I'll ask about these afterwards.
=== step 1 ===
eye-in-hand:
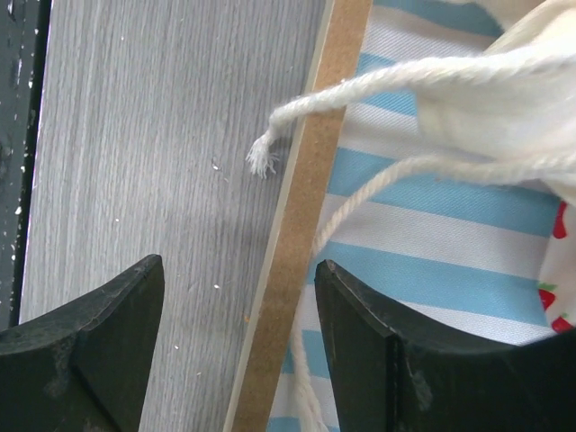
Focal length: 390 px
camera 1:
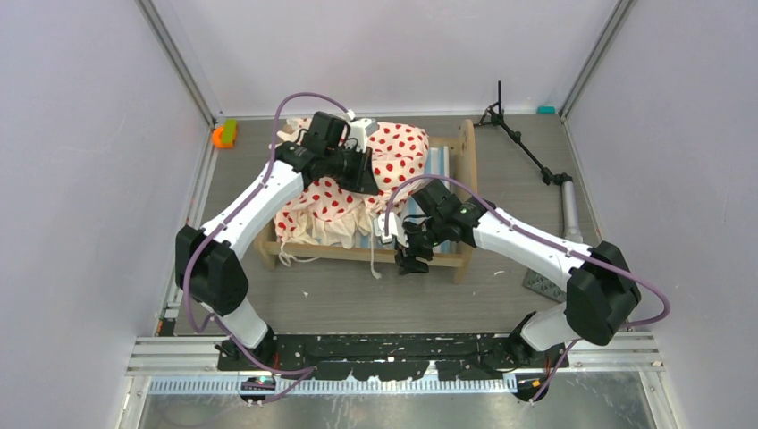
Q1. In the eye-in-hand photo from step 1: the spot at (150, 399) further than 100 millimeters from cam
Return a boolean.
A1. True

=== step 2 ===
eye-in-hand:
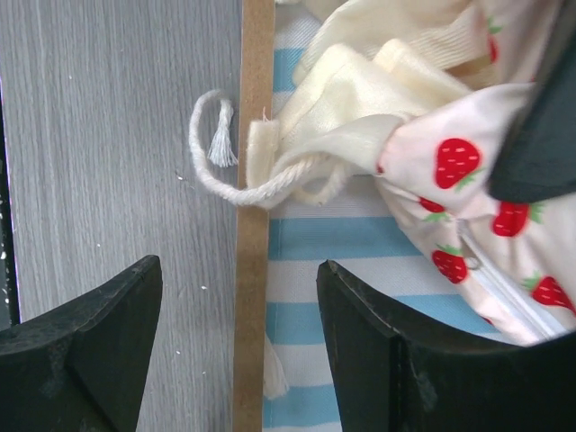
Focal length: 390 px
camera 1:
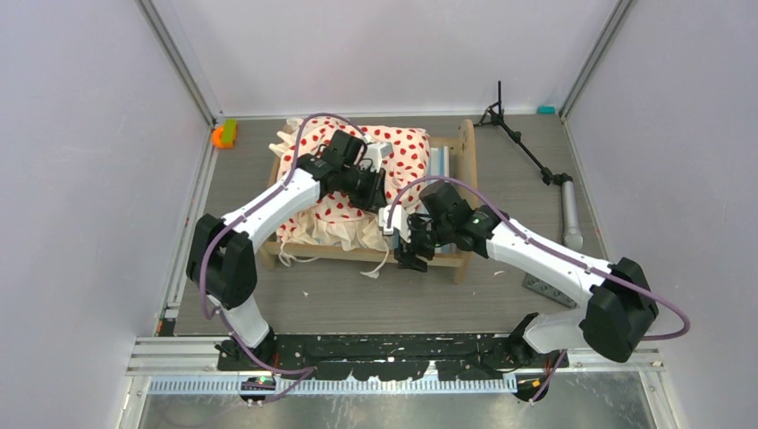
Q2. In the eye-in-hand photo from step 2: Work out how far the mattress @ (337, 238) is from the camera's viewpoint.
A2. 185 millimeters.

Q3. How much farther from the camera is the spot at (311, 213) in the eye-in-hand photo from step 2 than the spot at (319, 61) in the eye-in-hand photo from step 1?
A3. 48 millimeters.

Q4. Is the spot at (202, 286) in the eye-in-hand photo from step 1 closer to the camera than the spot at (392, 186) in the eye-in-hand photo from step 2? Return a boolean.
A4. False

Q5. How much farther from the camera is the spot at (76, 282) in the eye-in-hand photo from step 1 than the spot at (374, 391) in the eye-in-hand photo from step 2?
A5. 155 millimeters.

